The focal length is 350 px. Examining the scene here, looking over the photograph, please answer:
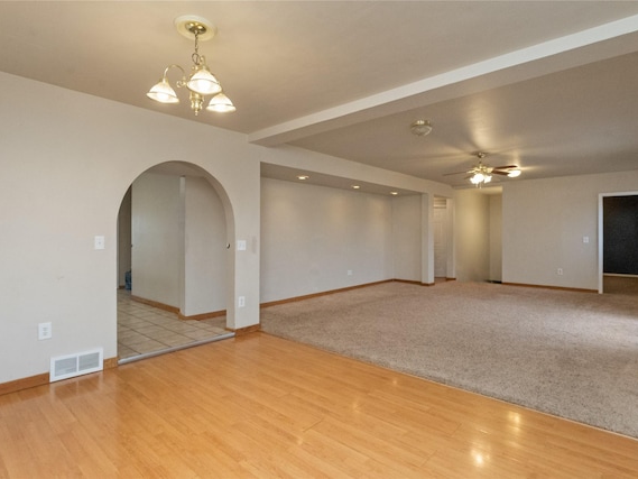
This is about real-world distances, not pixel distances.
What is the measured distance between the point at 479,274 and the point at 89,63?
35.1 ft

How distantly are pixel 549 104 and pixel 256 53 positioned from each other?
2.84 metres

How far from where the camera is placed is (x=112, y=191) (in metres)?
3.31

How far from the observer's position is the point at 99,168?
3.22 m

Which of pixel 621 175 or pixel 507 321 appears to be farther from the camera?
pixel 621 175

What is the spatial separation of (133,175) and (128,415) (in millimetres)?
2188

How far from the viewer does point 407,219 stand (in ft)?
28.7

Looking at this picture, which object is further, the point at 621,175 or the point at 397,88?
the point at 621,175

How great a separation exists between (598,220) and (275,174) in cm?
660

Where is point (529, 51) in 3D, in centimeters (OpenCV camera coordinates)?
(138, -124, 234)

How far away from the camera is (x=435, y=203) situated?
9420mm

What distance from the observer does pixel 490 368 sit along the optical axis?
3284mm

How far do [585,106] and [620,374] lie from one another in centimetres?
250

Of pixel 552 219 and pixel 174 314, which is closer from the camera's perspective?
pixel 174 314

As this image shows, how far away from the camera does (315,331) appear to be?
14.7ft

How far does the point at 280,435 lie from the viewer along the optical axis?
2222mm

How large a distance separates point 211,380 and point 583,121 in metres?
4.70

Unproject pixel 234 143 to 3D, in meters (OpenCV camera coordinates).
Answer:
(-1.04, -1.18, 4.29)

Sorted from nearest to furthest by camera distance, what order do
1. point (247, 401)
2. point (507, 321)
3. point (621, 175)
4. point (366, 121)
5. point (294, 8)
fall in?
point (294, 8) < point (247, 401) < point (366, 121) < point (507, 321) < point (621, 175)

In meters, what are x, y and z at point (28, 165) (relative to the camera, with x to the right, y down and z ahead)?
(-2.40, -0.61, 2.85)

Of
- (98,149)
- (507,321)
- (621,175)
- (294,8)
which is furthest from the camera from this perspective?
(621,175)

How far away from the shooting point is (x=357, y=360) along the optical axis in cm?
359

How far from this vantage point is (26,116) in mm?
2830
